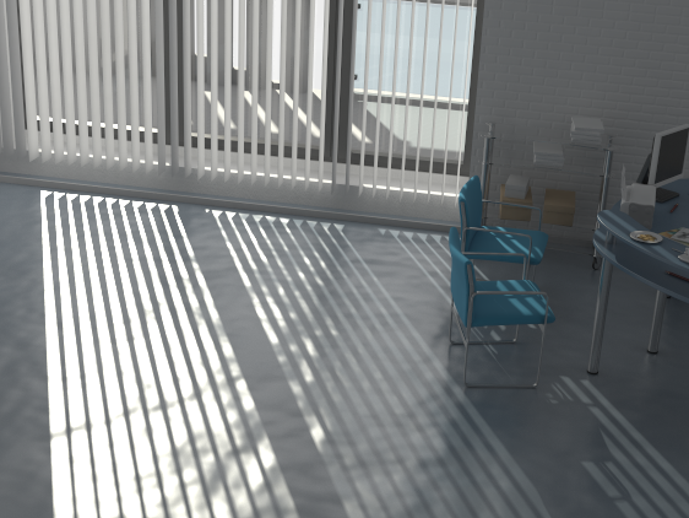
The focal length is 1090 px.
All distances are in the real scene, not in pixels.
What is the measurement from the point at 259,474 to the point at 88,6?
424cm

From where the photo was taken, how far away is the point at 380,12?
790 cm

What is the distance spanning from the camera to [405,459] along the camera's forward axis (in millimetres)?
5002

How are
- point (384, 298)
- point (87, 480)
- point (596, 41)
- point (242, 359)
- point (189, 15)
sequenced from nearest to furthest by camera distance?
point (87, 480) < point (242, 359) < point (384, 298) < point (596, 41) < point (189, 15)

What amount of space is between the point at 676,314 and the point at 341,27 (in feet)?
9.82

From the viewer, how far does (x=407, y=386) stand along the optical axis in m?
5.64

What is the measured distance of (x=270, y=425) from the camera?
17.2 feet

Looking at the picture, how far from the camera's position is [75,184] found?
323 inches

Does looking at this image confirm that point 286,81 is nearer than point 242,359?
No

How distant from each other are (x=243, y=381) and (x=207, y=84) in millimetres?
3402

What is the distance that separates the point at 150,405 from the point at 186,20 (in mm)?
3349

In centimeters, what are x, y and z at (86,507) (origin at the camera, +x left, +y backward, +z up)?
(106, -460, -103)

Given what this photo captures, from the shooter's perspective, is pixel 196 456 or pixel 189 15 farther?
pixel 189 15

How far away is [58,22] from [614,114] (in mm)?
4258

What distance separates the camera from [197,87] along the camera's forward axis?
25.6ft

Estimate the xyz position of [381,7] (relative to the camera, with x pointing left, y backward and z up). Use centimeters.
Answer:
(-27, -788, 183)

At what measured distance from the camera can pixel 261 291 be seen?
6669 millimetres

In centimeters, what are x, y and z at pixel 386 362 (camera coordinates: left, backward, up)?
(-23, -587, -56)

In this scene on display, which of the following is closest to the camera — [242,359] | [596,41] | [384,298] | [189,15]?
[242,359]

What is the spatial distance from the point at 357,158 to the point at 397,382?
295 centimetres

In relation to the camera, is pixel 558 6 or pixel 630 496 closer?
pixel 630 496

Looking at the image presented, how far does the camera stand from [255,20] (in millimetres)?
7597

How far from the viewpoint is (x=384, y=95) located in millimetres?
8113
